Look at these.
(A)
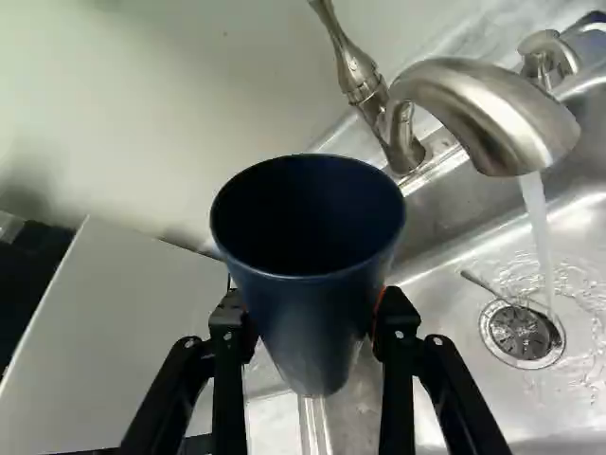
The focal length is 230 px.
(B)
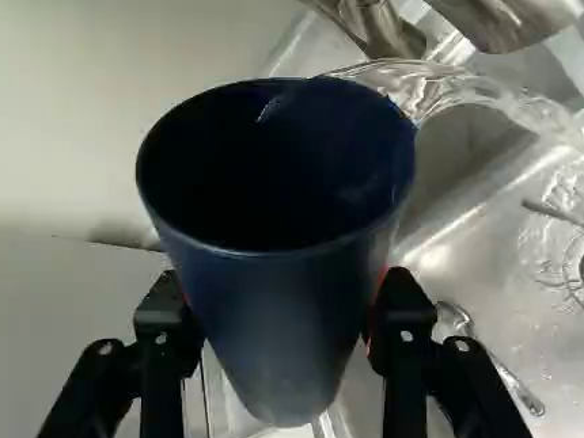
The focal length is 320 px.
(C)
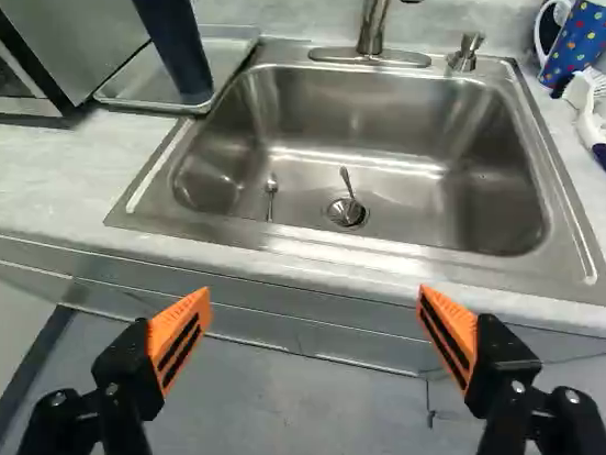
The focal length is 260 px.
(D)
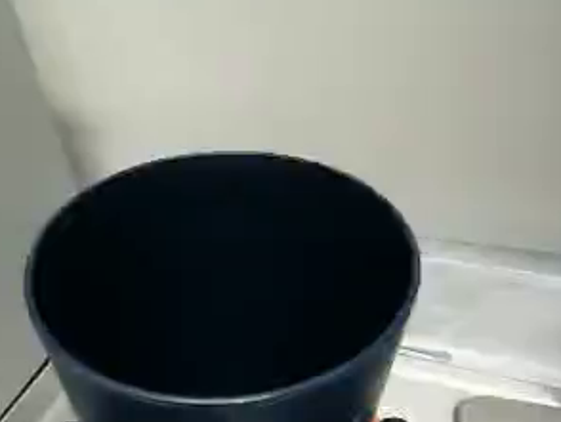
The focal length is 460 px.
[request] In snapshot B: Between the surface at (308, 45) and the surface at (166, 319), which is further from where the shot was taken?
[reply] I'd go with the surface at (308, 45).
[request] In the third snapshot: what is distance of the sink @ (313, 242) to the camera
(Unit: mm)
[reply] 327 mm or so.
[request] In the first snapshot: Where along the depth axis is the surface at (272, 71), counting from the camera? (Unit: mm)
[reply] The camera is 341 mm from the surface at (272, 71).
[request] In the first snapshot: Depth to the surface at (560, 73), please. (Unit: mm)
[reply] The surface at (560, 73) sits about 277 mm away.
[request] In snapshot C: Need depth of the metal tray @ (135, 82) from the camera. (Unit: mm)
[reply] Roughly 550 mm.
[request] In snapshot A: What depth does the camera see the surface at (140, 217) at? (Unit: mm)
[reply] It's 516 mm away.
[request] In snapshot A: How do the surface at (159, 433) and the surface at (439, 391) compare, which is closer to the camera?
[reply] The surface at (159, 433) is the nearer one.
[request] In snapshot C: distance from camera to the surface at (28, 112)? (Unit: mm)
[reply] Somewhere near 452 mm.
